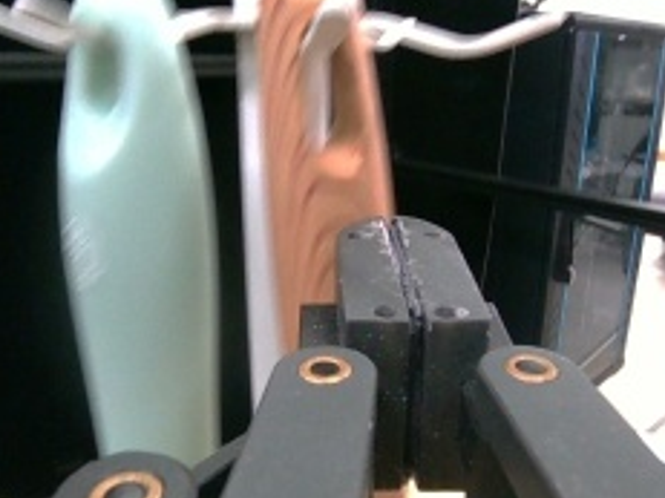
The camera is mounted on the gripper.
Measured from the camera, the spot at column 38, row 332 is 120 centimetres away.
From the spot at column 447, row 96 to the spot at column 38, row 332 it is 97 centimetres.
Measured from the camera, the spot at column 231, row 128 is 125 centimetres away.
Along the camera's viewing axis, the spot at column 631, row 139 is 176 centimetres out.
